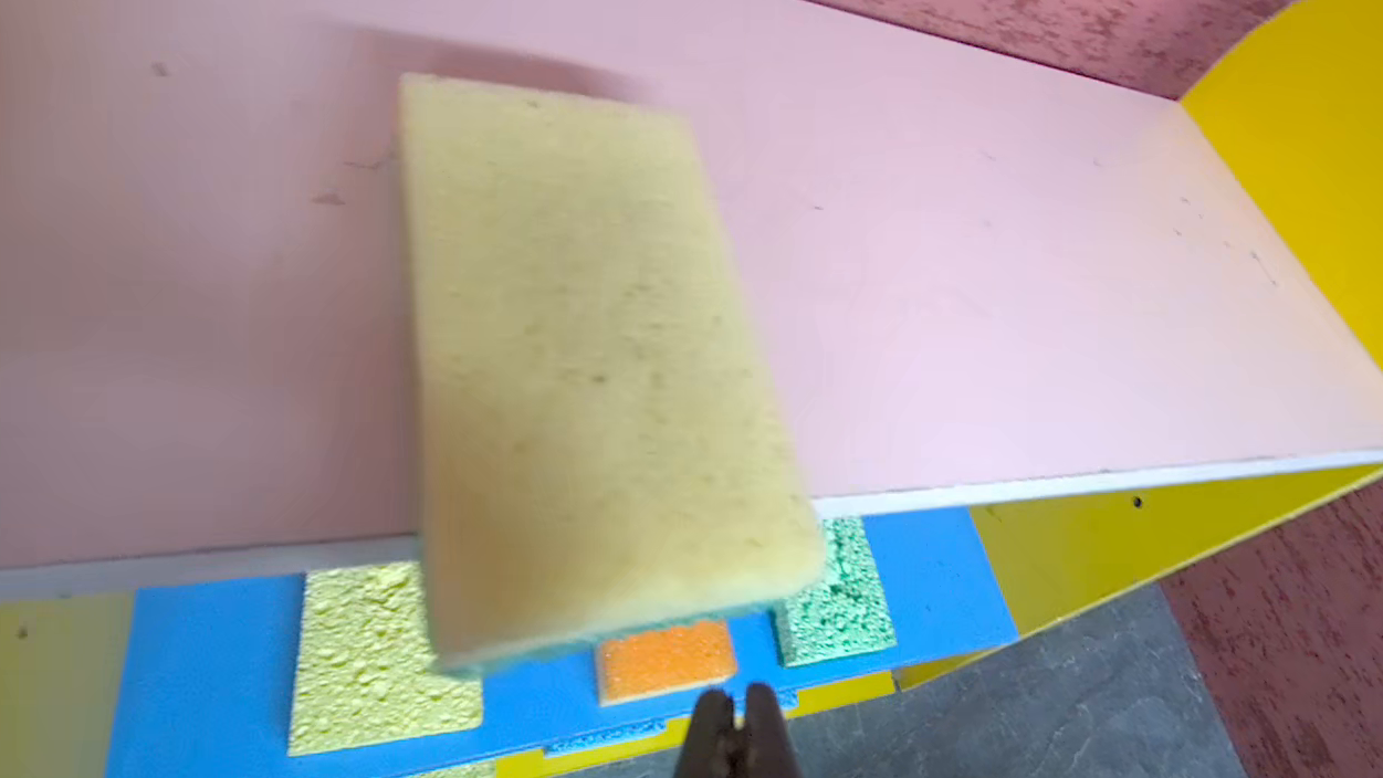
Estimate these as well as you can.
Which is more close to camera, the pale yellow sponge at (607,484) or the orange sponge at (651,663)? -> Closer: the pale yellow sponge
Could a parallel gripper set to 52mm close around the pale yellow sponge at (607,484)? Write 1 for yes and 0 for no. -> 0
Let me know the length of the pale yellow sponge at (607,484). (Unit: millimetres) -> around 114mm
